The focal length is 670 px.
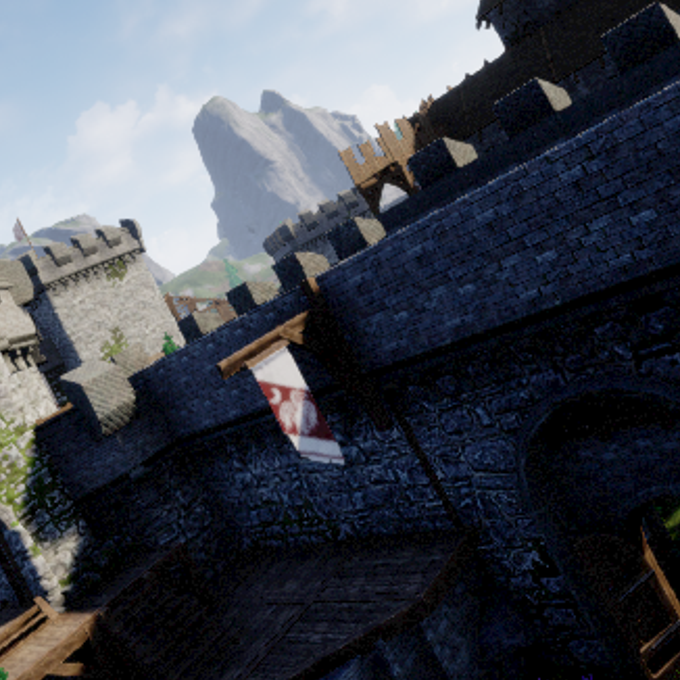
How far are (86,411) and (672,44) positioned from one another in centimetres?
1871

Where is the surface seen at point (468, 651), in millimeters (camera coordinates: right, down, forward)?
(2855, 6719, 16408)

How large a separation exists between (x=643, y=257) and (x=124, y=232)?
2210 inches

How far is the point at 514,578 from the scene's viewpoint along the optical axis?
55.4ft

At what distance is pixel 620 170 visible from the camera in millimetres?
10728

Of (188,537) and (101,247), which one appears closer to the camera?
(188,537)

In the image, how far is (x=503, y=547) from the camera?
16681 millimetres

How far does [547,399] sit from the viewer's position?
13995 millimetres

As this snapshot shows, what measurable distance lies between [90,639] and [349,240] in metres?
12.6

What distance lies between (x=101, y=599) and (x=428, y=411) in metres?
10.7

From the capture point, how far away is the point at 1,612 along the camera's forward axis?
72.4 ft

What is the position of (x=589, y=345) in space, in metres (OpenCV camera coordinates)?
(4.73, -0.01, 12.90)

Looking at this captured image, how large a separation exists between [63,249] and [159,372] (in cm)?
3938

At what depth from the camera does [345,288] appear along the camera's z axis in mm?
15597

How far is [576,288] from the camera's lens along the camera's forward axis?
12144 mm

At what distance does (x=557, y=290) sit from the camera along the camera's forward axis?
40.6 ft

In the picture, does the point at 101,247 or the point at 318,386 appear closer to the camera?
the point at 318,386

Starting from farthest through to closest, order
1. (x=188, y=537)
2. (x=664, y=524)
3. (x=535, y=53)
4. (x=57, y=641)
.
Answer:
1. (x=535, y=53)
2. (x=188, y=537)
3. (x=664, y=524)
4. (x=57, y=641)

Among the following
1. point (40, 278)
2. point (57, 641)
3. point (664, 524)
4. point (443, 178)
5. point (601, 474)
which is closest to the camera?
point (601, 474)

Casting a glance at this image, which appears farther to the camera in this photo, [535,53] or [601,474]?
[535,53]

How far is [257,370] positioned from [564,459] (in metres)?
7.23

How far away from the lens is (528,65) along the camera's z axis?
3545 centimetres

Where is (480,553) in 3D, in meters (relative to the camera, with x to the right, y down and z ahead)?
(3.38, 4.92, 17.23)
